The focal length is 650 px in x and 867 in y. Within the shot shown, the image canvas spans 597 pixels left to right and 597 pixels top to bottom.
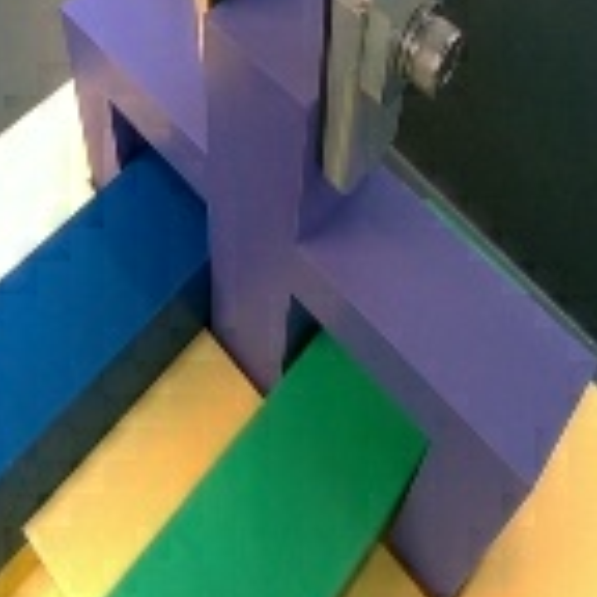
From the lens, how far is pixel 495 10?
0.885ft

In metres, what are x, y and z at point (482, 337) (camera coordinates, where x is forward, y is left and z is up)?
(0.147, -0.041, -0.006)

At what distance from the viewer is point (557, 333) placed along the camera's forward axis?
14.9 centimetres

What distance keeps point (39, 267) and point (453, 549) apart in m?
0.126

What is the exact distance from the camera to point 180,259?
0.189 m

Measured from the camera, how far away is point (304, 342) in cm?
19.6

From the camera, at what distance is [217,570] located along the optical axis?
6.09 inches

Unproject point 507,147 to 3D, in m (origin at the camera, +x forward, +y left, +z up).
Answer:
(0.287, -0.092, 0.050)

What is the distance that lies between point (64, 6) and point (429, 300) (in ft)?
0.403

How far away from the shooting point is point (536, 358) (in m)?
0.146

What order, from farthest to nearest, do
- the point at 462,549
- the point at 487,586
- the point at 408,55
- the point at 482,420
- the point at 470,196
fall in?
the point at 470,196
the point at 487,586
the point at 462,549
the point at 482,420
the point at 408,55

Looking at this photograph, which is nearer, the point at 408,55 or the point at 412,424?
the point at 408,55

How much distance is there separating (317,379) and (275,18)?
73mm

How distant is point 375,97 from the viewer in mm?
115

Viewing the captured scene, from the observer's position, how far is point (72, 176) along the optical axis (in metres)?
0.230

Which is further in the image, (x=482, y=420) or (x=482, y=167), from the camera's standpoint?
(x=482, y=167)

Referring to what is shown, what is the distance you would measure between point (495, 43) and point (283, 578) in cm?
19.7

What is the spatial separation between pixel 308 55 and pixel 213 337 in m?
0.099

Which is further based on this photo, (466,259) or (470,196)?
(470,196)

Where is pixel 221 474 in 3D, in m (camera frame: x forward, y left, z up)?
(0.163, 0.019, -0.033)

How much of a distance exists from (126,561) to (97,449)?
0.026 meters

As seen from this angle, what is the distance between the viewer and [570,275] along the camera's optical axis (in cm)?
28.8

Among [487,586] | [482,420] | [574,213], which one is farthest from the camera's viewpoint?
[574,213]
